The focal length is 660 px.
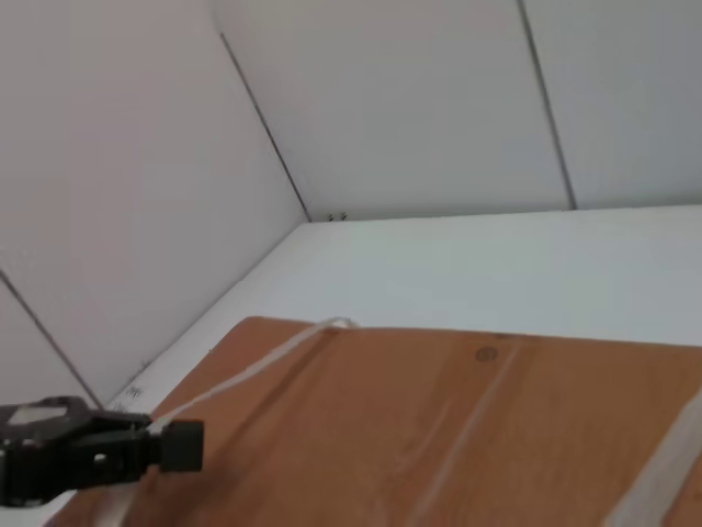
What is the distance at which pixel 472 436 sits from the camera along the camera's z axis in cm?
45.2

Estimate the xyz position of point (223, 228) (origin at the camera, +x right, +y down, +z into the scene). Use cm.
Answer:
(-17.6, -4.7, 86.2)

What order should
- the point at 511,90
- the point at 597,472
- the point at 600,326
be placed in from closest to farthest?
the point at 597,472, the point at 600,326, the point at 511,90

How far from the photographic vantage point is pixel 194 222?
32.52 inches

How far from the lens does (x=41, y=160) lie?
2.223 feet

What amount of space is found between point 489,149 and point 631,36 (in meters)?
0.19

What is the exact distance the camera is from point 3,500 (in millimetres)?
364

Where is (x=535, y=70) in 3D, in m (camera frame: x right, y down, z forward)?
(0.170, -0.187, 0.643)

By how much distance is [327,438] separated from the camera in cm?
50.6

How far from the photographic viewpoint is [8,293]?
655mm

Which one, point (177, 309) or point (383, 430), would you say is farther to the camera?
point (177, 309)

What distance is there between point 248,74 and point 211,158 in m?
0.12

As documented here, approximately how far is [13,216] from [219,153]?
0.27 metres

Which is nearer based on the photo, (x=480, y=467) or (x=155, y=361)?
(x=480, y=467)

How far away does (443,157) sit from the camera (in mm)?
766

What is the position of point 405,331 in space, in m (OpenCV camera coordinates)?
(0.042, 0.059, 0.596)

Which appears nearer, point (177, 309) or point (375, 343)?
point (375, 343)

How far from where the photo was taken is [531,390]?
46.8 cm

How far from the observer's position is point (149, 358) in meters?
0.77

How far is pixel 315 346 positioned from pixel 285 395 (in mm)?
67

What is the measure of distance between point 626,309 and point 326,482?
26.5cm

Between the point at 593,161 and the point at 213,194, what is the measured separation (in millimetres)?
457

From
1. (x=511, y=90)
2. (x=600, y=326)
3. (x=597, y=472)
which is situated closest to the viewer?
(x=597, y=472)
